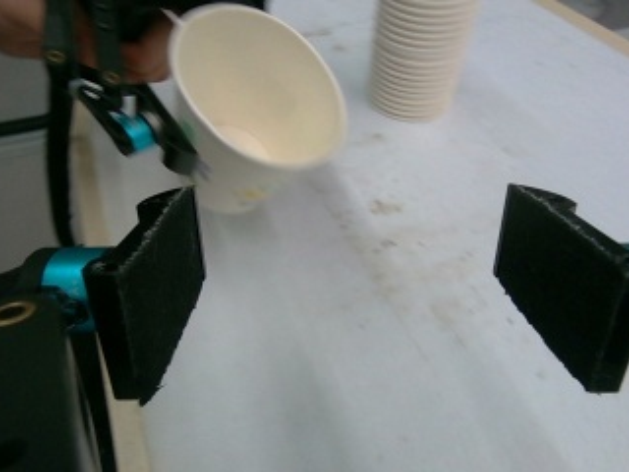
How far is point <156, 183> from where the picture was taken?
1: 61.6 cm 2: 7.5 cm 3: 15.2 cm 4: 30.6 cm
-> 4: 30.6 cm
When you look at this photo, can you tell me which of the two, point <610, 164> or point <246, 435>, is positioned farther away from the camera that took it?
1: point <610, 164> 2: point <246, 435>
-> 1: point <610, 164>
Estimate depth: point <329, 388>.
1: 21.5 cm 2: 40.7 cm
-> 1: 21.5 cm
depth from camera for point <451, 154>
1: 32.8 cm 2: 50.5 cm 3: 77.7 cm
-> 1: 32.8 cm
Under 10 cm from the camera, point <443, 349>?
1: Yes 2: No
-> 2: No
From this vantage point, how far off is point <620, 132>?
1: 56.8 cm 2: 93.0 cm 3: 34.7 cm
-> 3: 34.7 cm
